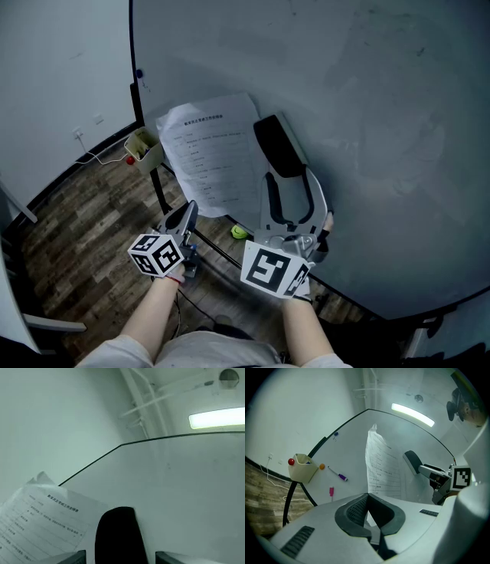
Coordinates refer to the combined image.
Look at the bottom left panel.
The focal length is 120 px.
1. i need the depth for the surface at <170, 447>
(Unit: cm)
~41.7 centimetres.
2. Where along the depth axis is the surface at <77, 544>, counting from the camera, in cm?
~17.1 centimetres.
3. Find the distance between the surface at <114, 427> and the camera. (Unit: cm)
~223.2 centimetres.
4. How far away from the viewer does the surface at <173, 463> sit, in cm?
~30.4 centimetres.
5. Camera distance of the surface at <185, 411>, in cm?
~200.7 centimetres.
6. In this image, which is closer: the surface at <133, 454> or the surface at <129, 393>?
The surface at <133, 454>.
7. Please determine how far apart the surface at <133, 454> and the surface at <170, 447> are. (Unit: cm)
~14.5 centimetres.
